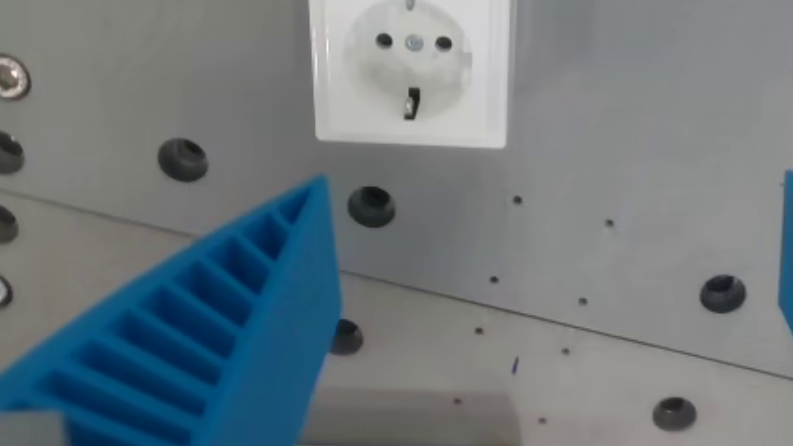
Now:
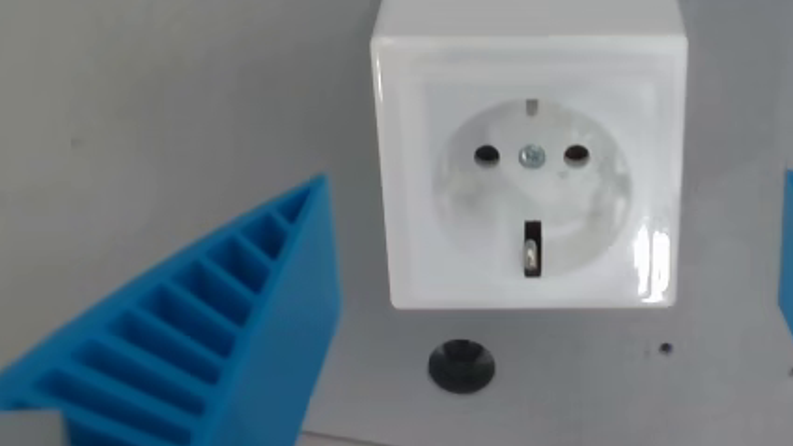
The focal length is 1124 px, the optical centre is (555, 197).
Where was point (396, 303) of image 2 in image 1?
[319, 136]
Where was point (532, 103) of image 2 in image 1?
[410, 1]
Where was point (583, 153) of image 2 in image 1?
[447, 43]
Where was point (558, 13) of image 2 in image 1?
out of view
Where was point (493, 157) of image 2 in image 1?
[388, 42]
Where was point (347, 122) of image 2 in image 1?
[295, 20]
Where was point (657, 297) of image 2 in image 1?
[493, 140]
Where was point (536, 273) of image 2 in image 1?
[411, 117]
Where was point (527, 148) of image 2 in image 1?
[410, 37]
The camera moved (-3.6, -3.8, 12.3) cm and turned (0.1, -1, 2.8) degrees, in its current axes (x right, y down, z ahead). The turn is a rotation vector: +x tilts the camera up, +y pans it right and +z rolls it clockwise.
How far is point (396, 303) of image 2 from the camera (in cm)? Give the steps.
In image 1: (319, 136)
Lens distortion: small
With the camera's turn undone = (319, 136) rotated by (-0.1, 1, -2.8) degrees = (337, 149)
Disparity in y = 149 - 303 = -154 px
Pixels from centre = 149 - 197 = -48 px
Depth = (focal length * move down - pixels from centre * move ahead) / disparity = (1124 * (-3.8) - (-48) * 12.3) / (-154) = (-4271.2 - (-590.4)) / (-154) = -3680.8 / (-154) = 23.9 cm
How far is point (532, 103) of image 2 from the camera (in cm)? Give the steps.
In image 1: (410, 1)
Lens distortion: small
With the camera's turn undone = (410, 1) rotated by (-0.1, 1, -2.8) degrees = (421, 10)
Disparity in x = 421 - 532 = -111 px
Pixels from centre = 421 - 555 = -134 px
Depth = (focal length * move right - pixels from centre * move ahead) / disparity = (1124 * (-3.6) - (-134) * 12.3) / (-111) = (-4046.4 - (-1648.2)) / (-111) = -2398.2 / (-111) = 21.6 cm
